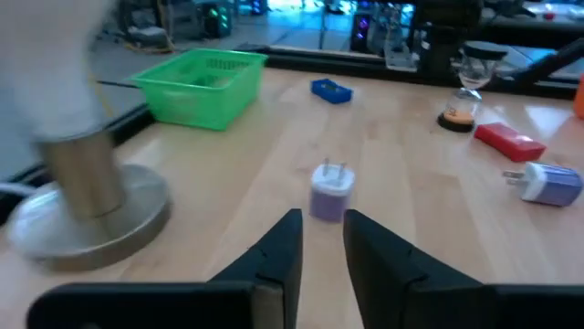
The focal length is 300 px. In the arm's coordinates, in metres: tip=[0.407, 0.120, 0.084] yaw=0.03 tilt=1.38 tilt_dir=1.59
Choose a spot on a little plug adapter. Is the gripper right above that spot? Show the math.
Little plug adapter: pixel (330, 193)
Spot straight below the gripper: below the image
Gap right in the image ≈ 0.017 m
Gap up in the image ≈ 0.091 m
Image right, in the arm's axes = (cos(yaw), sin(yaw)) = (cos(0.03), sin(0.03)) = (1.000, 0.030)
Image up, in the arm's axes = (-sin(yaw), cos(yaw)) = (-0.030, 1.000)
Move = gap right × image right + gap up × image up = 0.017 × (1.000, 0.030) + 0.091 × (-0.030, 1.000) = (0.014, 0.092) m
New position = tip + move = (0.407, 0.120) + (0.014, 0.092) = (0.421, 0.212) m
Length of the move = √(0.014² + 0.092²) = 0.093 m
Lined up (within 0.02 m)? 0.093 ≥ 0.02, so no
